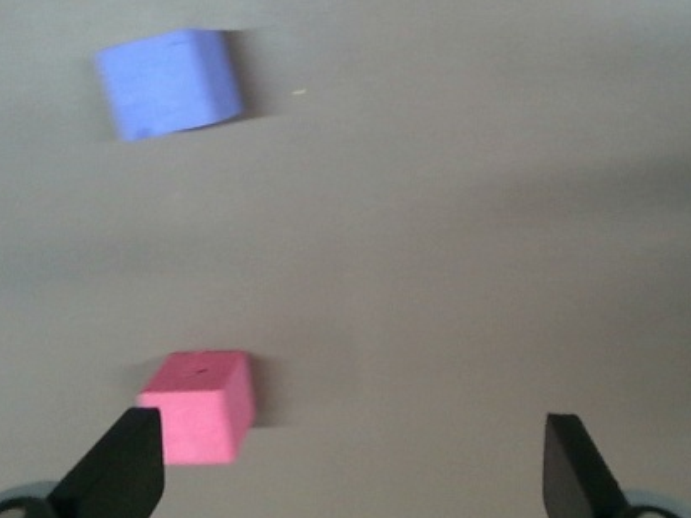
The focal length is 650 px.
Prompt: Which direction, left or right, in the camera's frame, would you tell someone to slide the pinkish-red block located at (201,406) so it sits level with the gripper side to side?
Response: right

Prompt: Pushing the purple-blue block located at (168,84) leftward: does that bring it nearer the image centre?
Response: no

